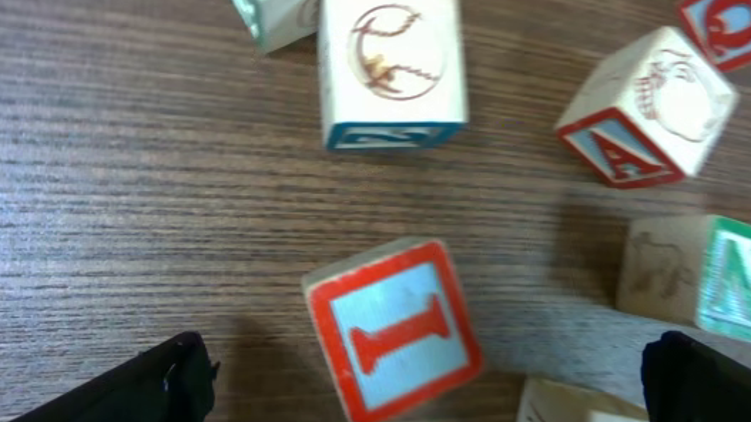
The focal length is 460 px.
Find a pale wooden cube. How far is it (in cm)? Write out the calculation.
Location: (707, 264)
Endpoints: (696, 327), (723, 216)
Apparent span = √((723 - 696)² + (327 - 216)²) = 114 px
Physical span ≈ 2.9 cm
Depth = focal length × physical span / apparent span = 460 × 2.9 / 114 = 11.7 cm
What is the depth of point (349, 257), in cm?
12.2
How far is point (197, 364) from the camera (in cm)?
9.1
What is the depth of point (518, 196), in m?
0.14
